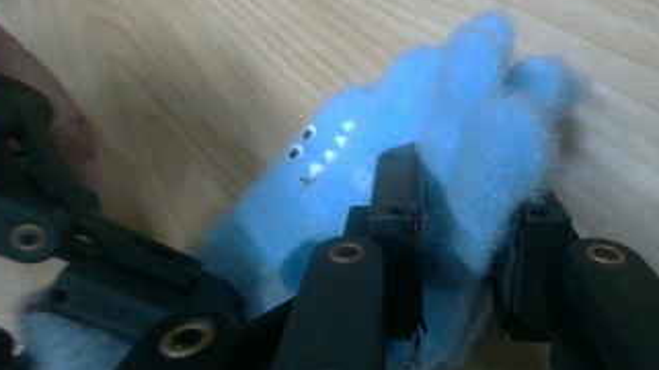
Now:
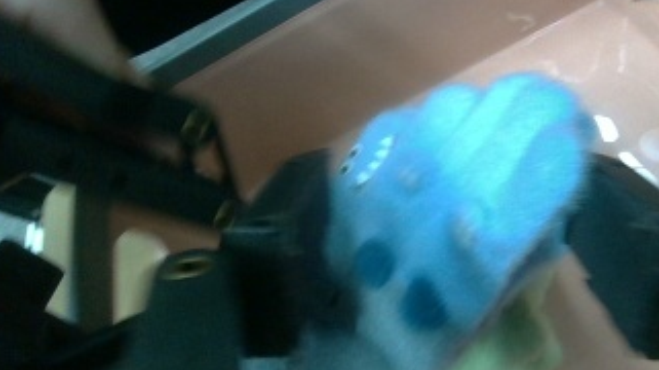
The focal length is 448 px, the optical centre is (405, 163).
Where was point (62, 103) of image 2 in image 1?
moved
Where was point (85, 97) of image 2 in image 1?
moved
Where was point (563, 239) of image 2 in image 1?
moved
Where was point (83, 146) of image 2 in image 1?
moved
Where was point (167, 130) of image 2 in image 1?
moved
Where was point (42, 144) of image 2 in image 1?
moved
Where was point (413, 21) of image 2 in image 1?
out of view
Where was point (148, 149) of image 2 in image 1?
moved
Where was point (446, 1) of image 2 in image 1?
out of view
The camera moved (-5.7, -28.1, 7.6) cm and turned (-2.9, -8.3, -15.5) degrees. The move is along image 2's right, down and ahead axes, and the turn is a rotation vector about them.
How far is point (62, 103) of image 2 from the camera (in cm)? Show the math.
In image 1: it moved, so can't triangulate
Estimated depth: about 9.5 cm
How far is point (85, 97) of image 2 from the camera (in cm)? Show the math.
In image 1: it moved, so can't triangulate
Estimated depth: about 9.6 cm
